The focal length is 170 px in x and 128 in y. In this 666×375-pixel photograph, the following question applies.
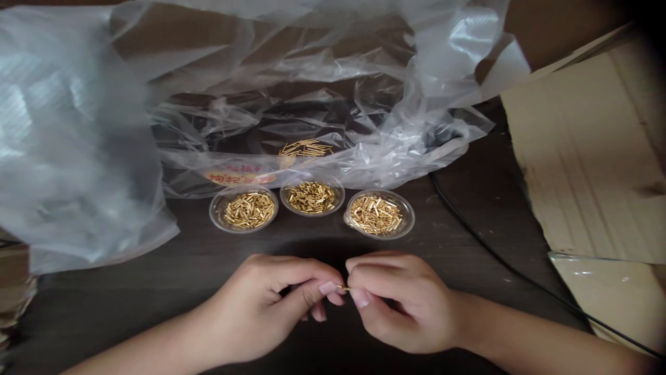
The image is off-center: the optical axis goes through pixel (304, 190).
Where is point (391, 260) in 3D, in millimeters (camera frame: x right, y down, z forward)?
(73, 78, 140)

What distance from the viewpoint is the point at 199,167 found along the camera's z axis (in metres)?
0.211

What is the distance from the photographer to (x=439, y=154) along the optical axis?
167 mm

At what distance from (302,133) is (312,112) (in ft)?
0.141

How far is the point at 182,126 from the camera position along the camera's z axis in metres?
0.216

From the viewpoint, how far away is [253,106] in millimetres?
234

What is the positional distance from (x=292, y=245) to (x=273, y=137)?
21.2 centimetres

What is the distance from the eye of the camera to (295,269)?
0.133 m

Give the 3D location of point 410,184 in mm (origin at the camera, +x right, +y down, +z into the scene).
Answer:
(158, -10, 248)

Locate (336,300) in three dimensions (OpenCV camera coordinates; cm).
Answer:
(2.9, 13.2, 15.1)

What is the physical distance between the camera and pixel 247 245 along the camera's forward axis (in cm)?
20.9

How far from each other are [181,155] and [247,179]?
87 mm

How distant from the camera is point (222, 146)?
27.6cm

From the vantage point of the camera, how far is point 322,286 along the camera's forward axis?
5.60 inches

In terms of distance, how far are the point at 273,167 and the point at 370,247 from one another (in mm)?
191

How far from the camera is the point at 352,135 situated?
0.272 meters
